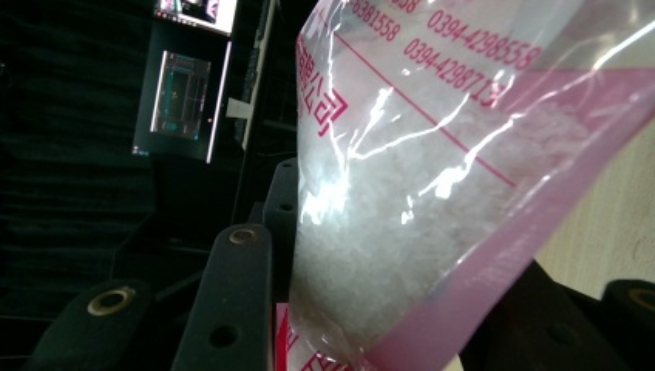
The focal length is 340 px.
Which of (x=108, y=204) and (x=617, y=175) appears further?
(x=108, y=204)

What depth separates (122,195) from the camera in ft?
6.32

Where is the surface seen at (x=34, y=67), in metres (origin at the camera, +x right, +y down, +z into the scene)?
(-1.520, -0.617, 1.732)

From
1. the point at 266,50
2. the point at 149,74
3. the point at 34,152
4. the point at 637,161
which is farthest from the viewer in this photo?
the point at 34,152

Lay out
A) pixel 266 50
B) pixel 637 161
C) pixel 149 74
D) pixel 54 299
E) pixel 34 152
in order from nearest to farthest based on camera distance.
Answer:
pixel 637 161
pixel 266 50
pixel 149 74
pixel 34 152
pixel 54 299

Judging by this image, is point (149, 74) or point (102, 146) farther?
point (102, 146)

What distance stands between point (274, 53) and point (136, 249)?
1057 mm

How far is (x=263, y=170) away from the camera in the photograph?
169.3cm

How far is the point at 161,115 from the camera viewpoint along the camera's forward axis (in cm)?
163.1

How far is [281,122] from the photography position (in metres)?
1.70

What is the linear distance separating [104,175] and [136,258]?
28.08 inches

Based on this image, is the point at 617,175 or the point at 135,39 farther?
the point at 135,39

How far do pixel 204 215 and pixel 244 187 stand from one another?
2.289 ft

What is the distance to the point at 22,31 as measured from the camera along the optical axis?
169.4 centimetres

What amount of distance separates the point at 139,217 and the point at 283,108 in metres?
1.07

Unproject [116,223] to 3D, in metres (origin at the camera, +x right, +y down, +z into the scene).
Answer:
(-1.227, 0.219, 1.943)

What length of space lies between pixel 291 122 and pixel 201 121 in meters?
0.45

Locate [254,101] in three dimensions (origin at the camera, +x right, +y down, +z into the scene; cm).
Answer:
(-28.7, -33.2, 131.7)

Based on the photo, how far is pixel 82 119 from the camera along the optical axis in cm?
181.8

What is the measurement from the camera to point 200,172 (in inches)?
68.98

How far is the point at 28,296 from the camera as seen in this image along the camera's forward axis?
1910 mm

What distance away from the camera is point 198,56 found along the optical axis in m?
1.62

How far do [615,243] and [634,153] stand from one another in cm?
4.6
